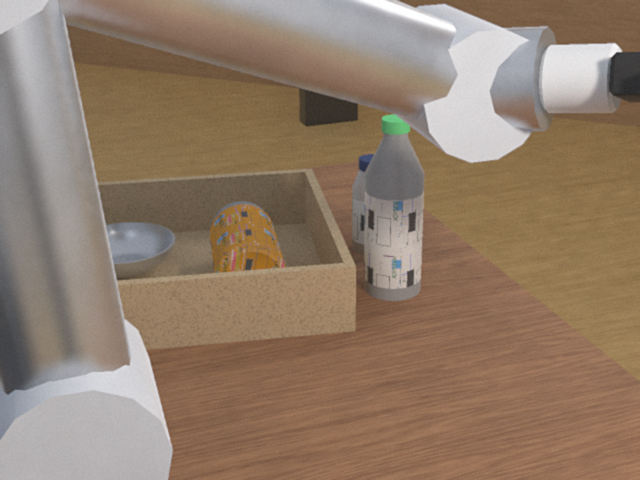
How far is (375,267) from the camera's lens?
3.408 ft

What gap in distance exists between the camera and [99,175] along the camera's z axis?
3.37 meters

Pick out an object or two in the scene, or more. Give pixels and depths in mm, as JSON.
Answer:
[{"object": "bottle", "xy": [393, 216], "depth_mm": 1006}]

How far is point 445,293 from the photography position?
1062 mm

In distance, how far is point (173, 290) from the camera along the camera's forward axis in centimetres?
93.4

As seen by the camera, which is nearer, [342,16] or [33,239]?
[33,239]

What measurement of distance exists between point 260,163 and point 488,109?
2810 mm

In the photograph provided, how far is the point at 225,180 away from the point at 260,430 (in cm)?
45.3

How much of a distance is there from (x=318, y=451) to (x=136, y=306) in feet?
0.83

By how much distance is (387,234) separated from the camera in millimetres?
1016

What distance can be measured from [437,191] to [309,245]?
2.06 metres

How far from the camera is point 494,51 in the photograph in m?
0.67

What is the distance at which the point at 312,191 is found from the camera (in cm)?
115.8

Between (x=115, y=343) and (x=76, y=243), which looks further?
(x=115, y=343)

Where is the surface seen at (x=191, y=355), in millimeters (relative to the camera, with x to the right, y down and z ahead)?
(-129, 116, 944)

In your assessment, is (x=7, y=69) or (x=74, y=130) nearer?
(x=7, y=69)

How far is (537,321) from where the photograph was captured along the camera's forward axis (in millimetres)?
1000

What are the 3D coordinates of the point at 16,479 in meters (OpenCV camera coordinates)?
(-0.166, 0.131, 0.516)
